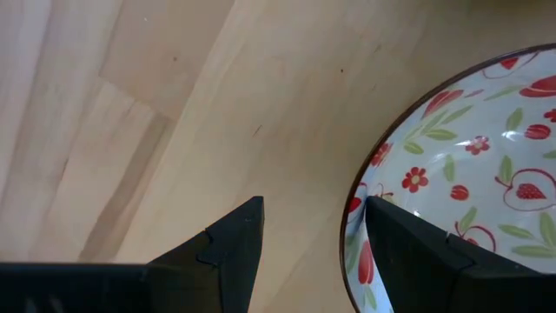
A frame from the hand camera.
is it lined up with the red-flowered bowl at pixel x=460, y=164 within 4 cm or not
Return a boolean.
Answer:
false
How much more must the gripper move forward for its fingers to be level with the red-flowered bowl?
Answer:
about 1.8 cm
